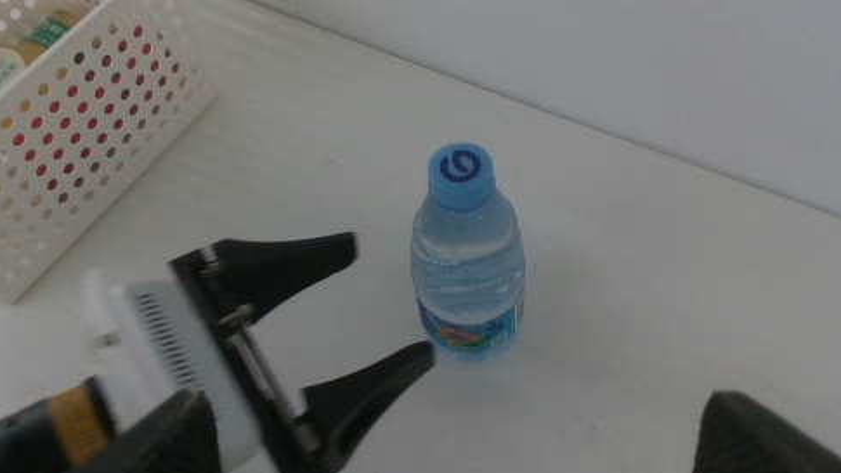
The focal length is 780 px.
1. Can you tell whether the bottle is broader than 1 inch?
Yes
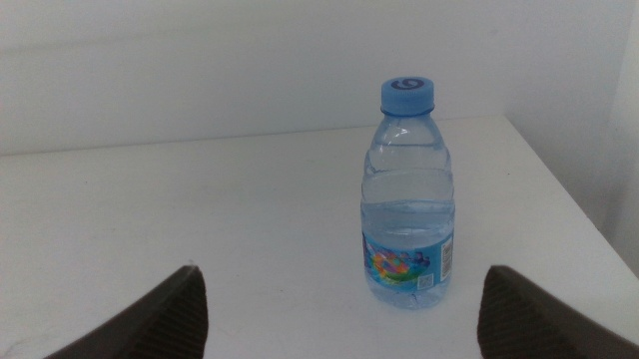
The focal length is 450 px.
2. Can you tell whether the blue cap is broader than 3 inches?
No
